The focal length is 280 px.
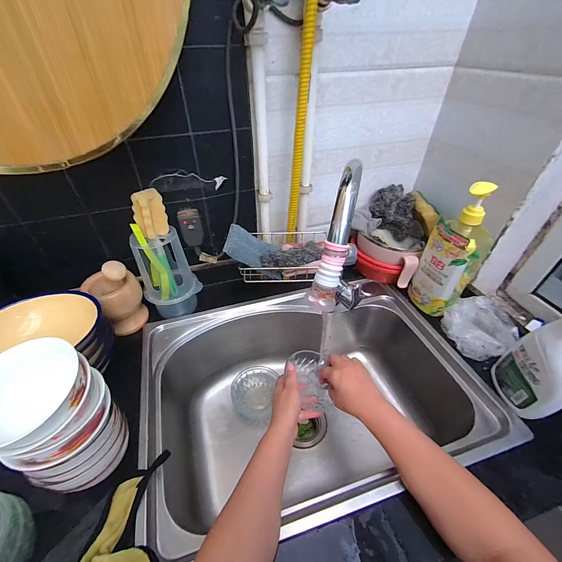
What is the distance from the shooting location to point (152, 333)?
22.15 inches

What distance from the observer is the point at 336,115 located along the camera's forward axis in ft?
1.850

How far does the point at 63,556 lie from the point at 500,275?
908mm

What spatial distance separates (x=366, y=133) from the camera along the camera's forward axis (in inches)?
23.92

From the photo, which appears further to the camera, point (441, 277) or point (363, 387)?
point (441, 277)

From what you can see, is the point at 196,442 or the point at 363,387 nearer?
the point at 363,387

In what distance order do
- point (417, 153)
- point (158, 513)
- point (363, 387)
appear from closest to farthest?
1. point (158, 513)
2. point (363, 387)
3. point (417, 153)

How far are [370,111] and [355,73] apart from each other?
76 mm

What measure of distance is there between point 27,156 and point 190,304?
37.4 centimetres

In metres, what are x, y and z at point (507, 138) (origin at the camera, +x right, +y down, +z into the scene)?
(0.390, -0.243, 0.515)

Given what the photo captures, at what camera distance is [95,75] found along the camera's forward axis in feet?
1.103

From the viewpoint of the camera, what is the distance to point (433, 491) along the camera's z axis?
1.083 ft

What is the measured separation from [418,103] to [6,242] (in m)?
0.831

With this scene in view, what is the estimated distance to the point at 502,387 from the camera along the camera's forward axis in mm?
472

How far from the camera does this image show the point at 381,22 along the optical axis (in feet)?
1.642

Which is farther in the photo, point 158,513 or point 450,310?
point 450,310

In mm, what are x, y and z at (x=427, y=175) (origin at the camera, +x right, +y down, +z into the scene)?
(344, -244, 689)

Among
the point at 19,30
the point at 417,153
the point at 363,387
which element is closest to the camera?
the point at 19,30

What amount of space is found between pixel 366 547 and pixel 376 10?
786 mm

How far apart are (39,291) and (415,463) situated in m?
0.679

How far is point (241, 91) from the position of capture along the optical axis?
488mm

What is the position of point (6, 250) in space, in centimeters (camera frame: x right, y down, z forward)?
(-49.4, -5.2, 48.3)

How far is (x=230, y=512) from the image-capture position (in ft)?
0.989
